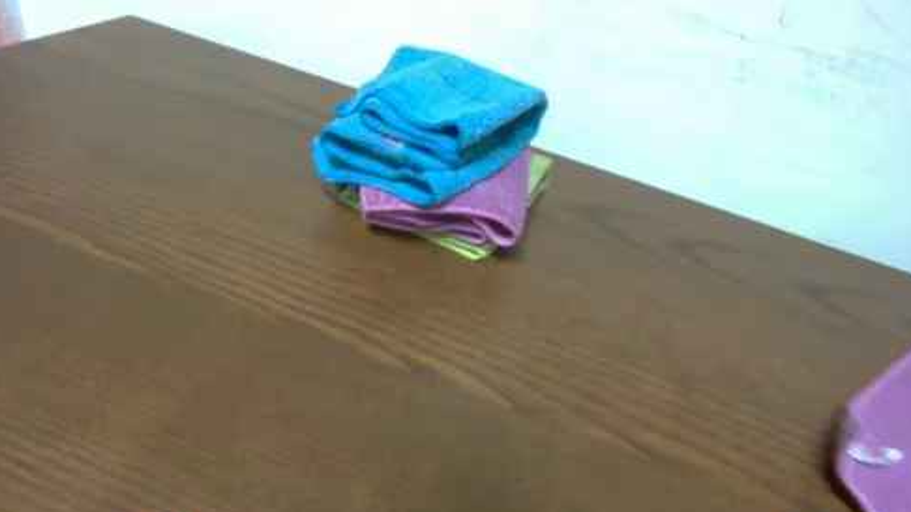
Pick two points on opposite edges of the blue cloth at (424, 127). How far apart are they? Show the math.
True span ≈ 13.1 cm
Endpoints: (341, 105), (520, 153)
Apparent span = √((520 − 341)² + (153 − 105)²) = 185 px
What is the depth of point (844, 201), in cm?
57.4
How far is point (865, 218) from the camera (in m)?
0.58
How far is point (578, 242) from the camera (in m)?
0.48
